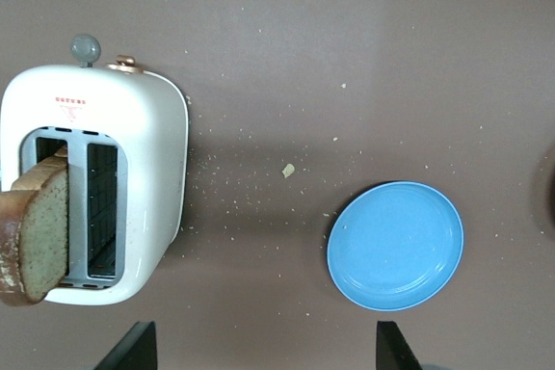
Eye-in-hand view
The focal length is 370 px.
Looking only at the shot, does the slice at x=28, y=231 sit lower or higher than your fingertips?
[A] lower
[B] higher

[B] higher

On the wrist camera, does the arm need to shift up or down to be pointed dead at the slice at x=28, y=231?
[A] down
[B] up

[B] up

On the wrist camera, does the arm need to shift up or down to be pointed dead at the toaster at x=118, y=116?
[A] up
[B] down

[A] up

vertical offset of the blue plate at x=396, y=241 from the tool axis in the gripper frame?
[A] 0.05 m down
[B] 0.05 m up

[A] 0.05 m down

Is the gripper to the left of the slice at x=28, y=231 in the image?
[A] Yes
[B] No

[B] No

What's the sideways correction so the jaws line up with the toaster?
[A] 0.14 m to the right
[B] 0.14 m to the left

[B] 0.14 m to the left

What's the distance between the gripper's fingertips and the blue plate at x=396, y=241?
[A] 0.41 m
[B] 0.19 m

[A] 0.41 m

